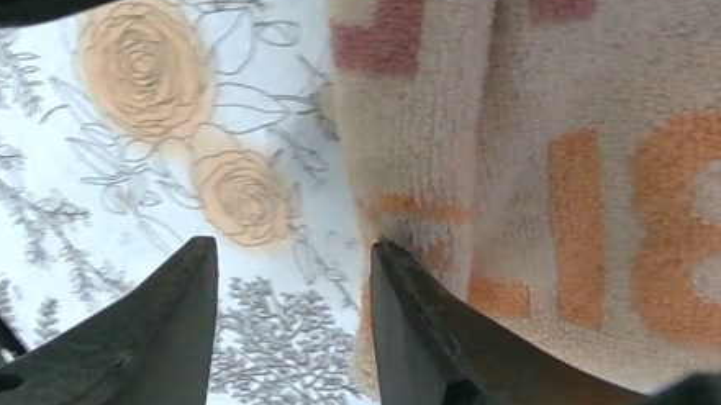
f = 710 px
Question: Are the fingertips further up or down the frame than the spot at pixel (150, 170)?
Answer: In the frame, the fingertips appear further down.

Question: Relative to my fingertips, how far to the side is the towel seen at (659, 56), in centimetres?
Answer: 6.0cm to the right or so.

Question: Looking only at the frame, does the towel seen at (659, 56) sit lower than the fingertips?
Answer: No.

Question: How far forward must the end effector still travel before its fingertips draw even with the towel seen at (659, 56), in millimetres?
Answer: Still 6mm.

